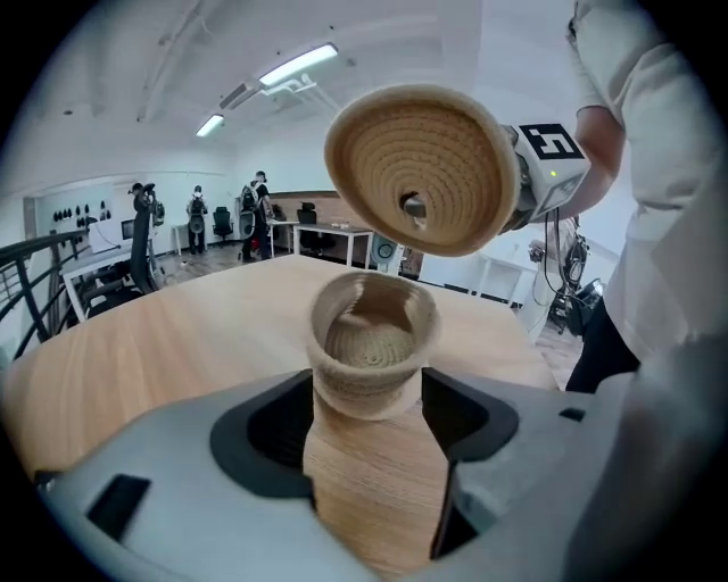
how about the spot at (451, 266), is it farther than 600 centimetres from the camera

No

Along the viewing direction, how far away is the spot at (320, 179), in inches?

About 118.1 inches

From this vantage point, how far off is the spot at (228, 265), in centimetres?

About 257.9 centimetres

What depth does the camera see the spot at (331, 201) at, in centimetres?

About 311.8 centimetres

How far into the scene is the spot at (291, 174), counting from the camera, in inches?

About 124.4 inches

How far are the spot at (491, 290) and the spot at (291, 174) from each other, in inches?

About 178.3 inches

